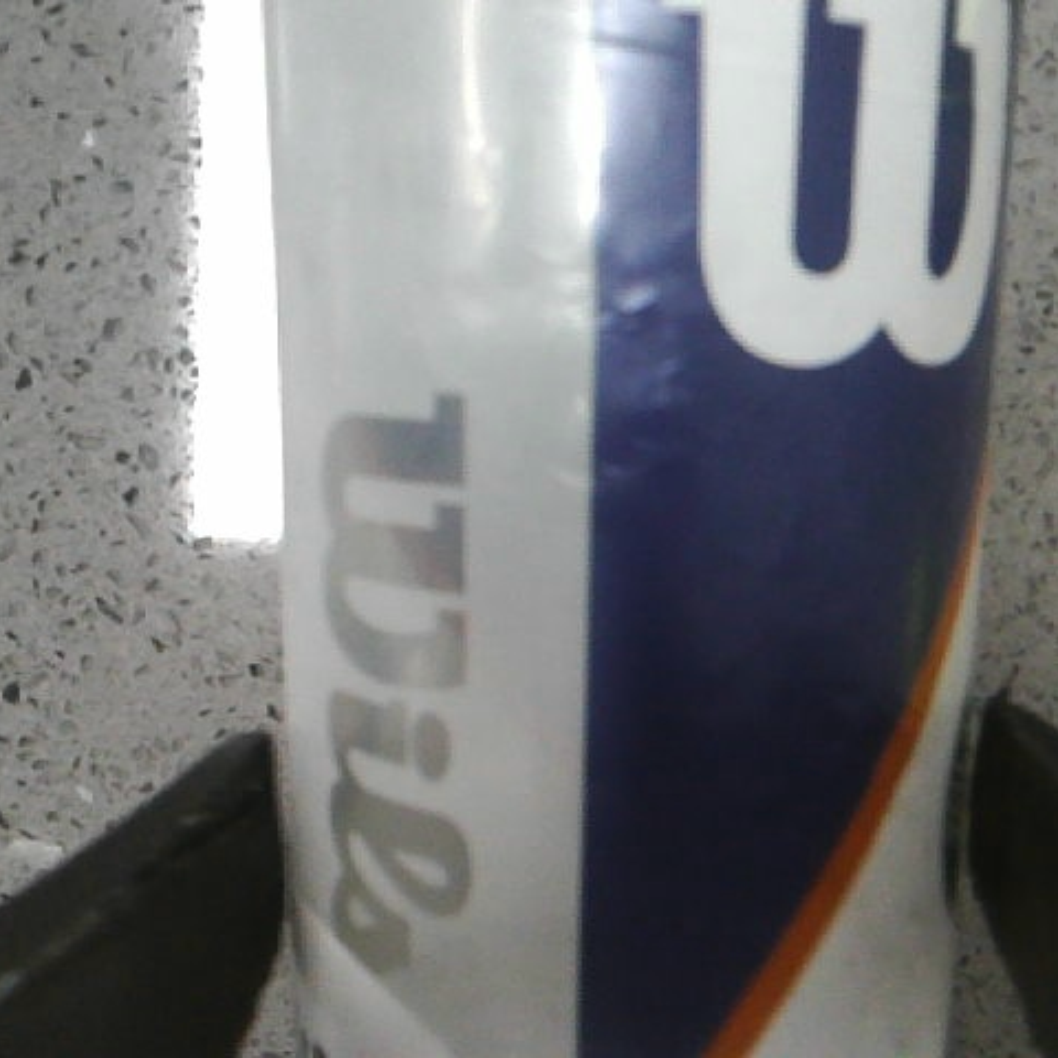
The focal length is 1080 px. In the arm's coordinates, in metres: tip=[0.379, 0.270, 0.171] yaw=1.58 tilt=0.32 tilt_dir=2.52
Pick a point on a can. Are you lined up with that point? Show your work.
Can: pixel (640, 265)
Where the gripper would land: (633, 801)
Error right in the image: about -0.003 m
Error up in the image: about 0.054 m
Image right, in the arm's axes = (cos(yaw), sin(yaw)) = (cos(1.58), sin(1.58)) = (-0.009, 1.000)
Image up, in the arm's axes = (-sin(yaw), cos(yaw)) = (-1.000, -0.009)
Move = error right * image right + error up * image up = -0.003 * (-0.009, 1.000) + 0.054 * (-1.000, -0.009) = (-0.054, -0.003) m
New position = tip + move = (0.379, 0.270) + (-0.054, -0.003) = (0.325, 0.267) m
Distance to move = sqrt((-0.054)^2 + (-0.003)^2) = 0.054 m
Lined up (within 0.02 m)? 0.054 >= 0.02, so no
